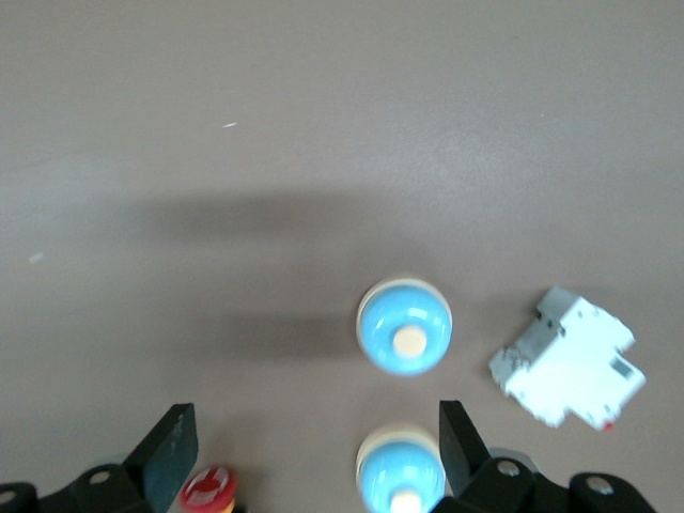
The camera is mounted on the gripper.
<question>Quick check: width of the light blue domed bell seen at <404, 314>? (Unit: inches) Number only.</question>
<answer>2.4</answer>
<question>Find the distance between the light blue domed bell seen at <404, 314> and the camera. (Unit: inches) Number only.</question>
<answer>10.1</answer>
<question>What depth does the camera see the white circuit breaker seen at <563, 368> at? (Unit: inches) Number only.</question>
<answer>10.1</answer>
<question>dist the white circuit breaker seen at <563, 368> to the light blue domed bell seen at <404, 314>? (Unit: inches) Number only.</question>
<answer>4.1</answer>
